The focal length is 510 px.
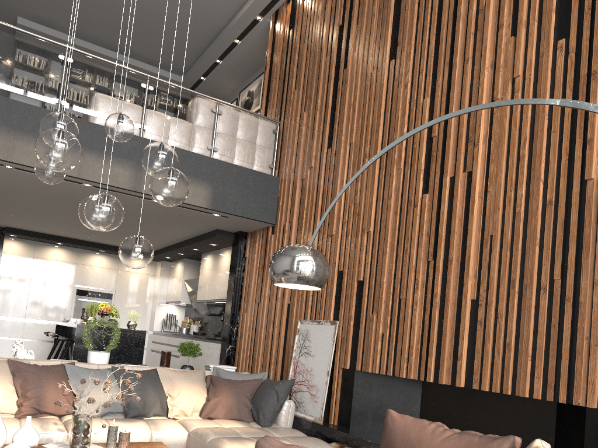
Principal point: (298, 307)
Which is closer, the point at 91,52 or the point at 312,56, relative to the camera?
the point at 312,56

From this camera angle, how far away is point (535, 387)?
3181mm

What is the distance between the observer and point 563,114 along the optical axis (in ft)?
10.7

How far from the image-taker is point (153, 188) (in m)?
3.07

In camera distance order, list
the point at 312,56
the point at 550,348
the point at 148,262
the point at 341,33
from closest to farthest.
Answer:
1. the point at 550,348
2. the point at 148,262
3. the point at 341,33
4. the point at 312,56

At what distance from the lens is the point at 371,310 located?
4.63 meters

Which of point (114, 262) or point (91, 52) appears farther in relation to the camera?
point (114, 262)

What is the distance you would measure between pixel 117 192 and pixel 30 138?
3.21 feet

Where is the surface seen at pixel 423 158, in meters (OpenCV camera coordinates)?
(1.04, -1.25, 4.28)

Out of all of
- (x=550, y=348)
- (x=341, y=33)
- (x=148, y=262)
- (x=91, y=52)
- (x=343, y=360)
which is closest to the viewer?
(x=550, y=348)

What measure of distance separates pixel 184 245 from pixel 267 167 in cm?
238

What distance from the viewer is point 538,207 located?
3.29 metres

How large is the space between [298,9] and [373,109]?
8.55 ft

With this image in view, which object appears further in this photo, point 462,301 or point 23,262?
point 23,262

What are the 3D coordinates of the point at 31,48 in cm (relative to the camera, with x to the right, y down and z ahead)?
(-265, -256, 505)

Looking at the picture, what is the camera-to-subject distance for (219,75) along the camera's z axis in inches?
355

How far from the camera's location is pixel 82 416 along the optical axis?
3.09 m

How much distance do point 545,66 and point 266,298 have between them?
3906mm

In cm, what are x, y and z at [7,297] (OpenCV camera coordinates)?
(-512, -16, 898)

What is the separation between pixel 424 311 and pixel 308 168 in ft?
8.42

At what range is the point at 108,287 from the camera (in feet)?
32.4

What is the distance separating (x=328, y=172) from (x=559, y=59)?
2.60 metres

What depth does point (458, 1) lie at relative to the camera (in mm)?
4137
